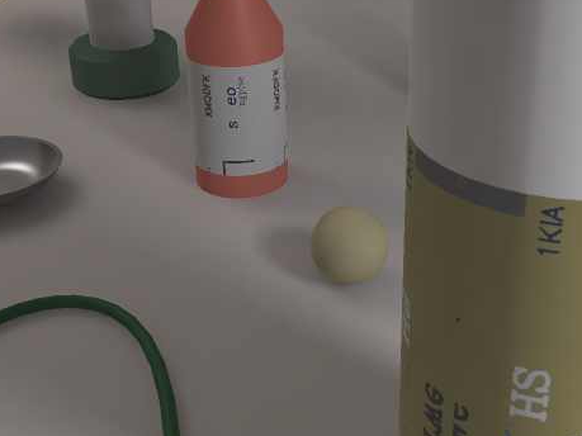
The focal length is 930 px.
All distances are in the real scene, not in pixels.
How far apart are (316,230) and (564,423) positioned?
229 millimetres

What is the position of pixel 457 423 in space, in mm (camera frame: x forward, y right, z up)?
(263, 47, -58)

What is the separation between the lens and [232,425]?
383mm

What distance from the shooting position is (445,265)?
0.24 metres

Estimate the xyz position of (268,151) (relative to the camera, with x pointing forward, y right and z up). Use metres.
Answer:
(0.554, -0.013, 0.040)

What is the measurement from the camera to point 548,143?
0.21 m

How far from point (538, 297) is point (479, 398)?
3.9 centimetres

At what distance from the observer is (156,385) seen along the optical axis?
0.40m

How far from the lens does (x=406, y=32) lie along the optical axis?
2.793 ft

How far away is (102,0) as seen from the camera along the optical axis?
0.69m

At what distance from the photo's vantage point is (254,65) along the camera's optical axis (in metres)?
0.53

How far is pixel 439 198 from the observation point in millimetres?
239
